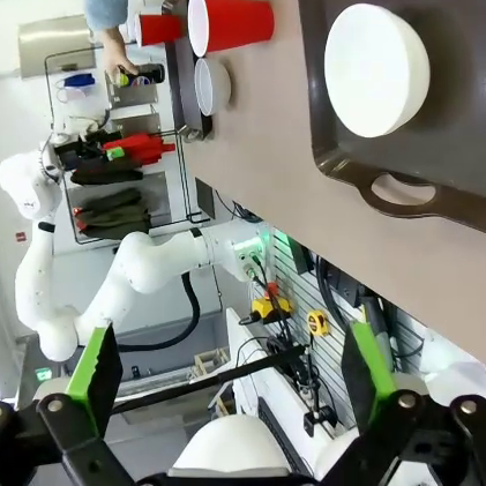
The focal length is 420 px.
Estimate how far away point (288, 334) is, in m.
1.069
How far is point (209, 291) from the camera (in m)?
5.307
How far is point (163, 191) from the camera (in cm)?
461.4
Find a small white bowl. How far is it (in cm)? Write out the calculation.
Pixel: (212, 87)
Edge pixels: (212, 60), (212, 113)
Size in the image = 113 - 60 = 53 px
Real size ≈ 10.1 cm
Depth = focal length * real size / size in the image = 420 * 10.1 / 53 = 80.0 cm
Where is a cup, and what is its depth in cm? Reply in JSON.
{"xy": [223, 21], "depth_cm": 52.5}
